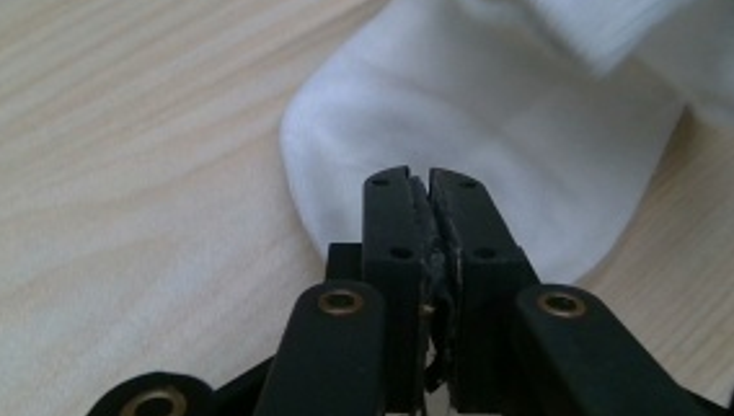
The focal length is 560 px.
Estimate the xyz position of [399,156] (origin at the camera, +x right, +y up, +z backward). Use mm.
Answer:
(7, 10, -113)

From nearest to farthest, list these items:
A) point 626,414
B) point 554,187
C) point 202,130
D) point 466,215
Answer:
point 626,414, point 466,215, point 554,187, point 202,130

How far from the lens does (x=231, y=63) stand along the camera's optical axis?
0.494 feet

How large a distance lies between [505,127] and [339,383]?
0.258 ft

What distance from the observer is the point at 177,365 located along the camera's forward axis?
115mm

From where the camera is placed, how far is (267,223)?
12.9 centimetres

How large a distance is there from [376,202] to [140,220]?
0.226 ft

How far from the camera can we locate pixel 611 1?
0.225 feet

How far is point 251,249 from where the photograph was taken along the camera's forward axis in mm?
126

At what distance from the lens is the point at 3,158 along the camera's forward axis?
0.14 m

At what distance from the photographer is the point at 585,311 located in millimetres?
67

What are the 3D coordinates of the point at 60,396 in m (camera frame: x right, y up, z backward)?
(-0.060, -0.037, -0.112)

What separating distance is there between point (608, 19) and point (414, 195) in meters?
0.04

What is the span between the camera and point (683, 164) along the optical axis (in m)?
0.14

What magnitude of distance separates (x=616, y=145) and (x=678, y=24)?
0.209 feet

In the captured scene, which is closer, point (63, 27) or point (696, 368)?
point (696, 368)

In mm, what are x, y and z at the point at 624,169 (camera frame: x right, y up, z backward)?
(62, 9, -134)

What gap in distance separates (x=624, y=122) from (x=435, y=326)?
0.09m

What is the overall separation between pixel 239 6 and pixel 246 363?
0.332 ft

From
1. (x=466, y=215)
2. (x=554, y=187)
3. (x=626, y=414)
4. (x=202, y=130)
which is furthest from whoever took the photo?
(x=202, y=130)

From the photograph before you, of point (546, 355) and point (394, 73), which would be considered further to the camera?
point (394, 73)

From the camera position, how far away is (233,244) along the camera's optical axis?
0.417 ft

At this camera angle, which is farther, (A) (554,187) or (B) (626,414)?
(A) (554,187)
